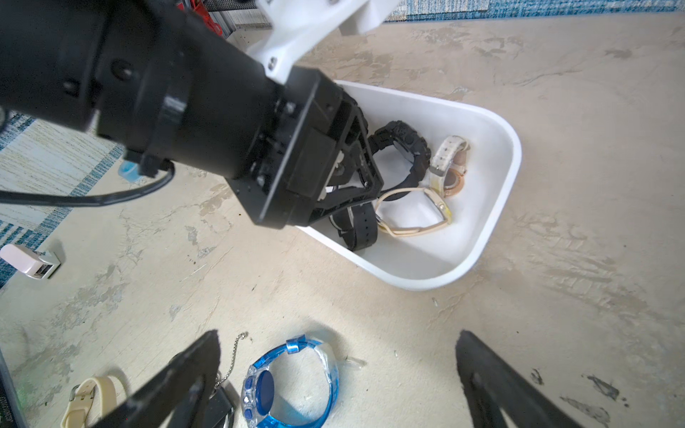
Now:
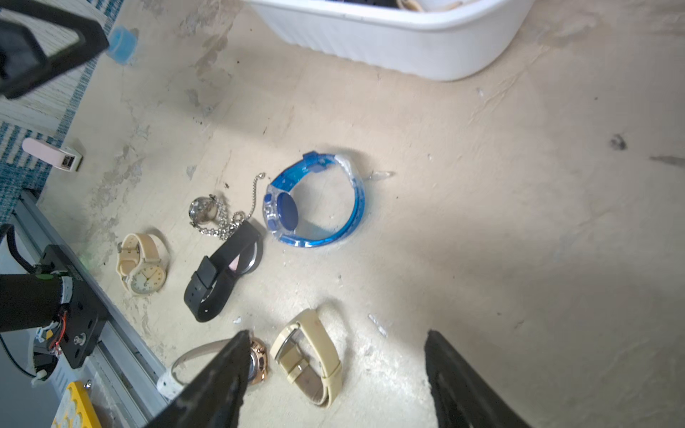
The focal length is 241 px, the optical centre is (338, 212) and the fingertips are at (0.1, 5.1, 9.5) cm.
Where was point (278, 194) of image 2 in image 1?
[258, 376]
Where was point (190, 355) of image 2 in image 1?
out of view
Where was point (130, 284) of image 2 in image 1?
out of view
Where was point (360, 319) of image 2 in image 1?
out of view
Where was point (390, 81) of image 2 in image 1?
[365, 272]
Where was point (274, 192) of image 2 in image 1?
[255, 374]
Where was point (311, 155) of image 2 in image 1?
[293, 341]
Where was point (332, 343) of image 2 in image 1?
out of view
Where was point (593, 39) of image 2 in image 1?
[511, 280]
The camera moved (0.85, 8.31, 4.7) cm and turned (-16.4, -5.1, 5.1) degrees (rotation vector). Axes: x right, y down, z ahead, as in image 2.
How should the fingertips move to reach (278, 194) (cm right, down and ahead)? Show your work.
Same point in image 1: (258, 376)
Lens distortion: small, but non-square pixels can throw off triangulation
Depth by eye: about 18.9 cm
Right of the camera = (x - centre x) * depth / focal length = (278 - 338) * 18.9 / 241 = -4.7 cm
Down from the camera = (y - centre y) * depth / focal length = (194 - 212) * 18.9 / 241 = -1.4 cm
From the fingertips = (right, down, depth) - fingertips = (-4.7, -1.4, 18.9) - (0.1, 5.1, 9.5) = (-4.8, -6.5, 9.4) cm
If I closed now, would that point be between the fingertips? no
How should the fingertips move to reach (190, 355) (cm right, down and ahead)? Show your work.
Same point in image 1: out of view, so can't triangulate
Depth by eye: about 16.4 cm
Right of the camera: about -10.1 cm
Down from the camera: about 9.1 cm
From the fingertips = (right, down, depth) - fingertips = (-10.1, 9.1, 16.4) - (0.1, 5.1, 9.5) = (-10.2, 4.0, 6.9) cm
If I closed now, would that point be between the fingertips? no
